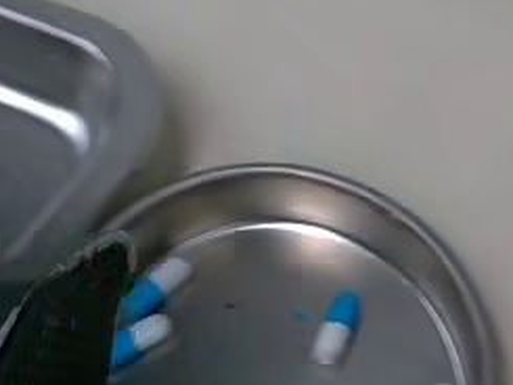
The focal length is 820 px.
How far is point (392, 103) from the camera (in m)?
0.258
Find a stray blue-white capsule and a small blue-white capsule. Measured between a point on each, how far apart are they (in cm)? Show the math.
Stray blue-white capsule: pixel (151, 291), depth ≈ 21.1 cm
Small blue-white capsule: pixel (338, 331), depth ≈ 20.6 cm
Gap across the image ≈ 4.9 cm
Depth gap = 21.1 − 20.6 = 0.5 cm
Total distance = √(gap across the image² + depth gap²) = √(4.9² + 0.5²) = 4.9 cm
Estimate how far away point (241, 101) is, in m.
0.258
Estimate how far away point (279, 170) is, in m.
0.218
